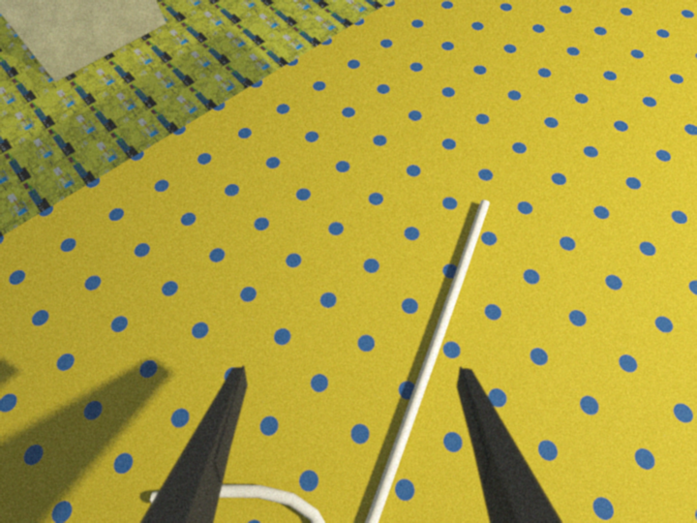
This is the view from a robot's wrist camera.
From the point at (62, 326), how far is the point at (430, 200)? Report lengths in cm. Round it.
Answer:
24 centimetres
Looking at this photo, is the point at (377, 316) or the point at (64, 123) farther from where the picture was taken?
Answer:
The point at (64, 123)
which is nearer, the point at (62, 326) or the point at (549, 96)
Answer:
The point at (62, 326)
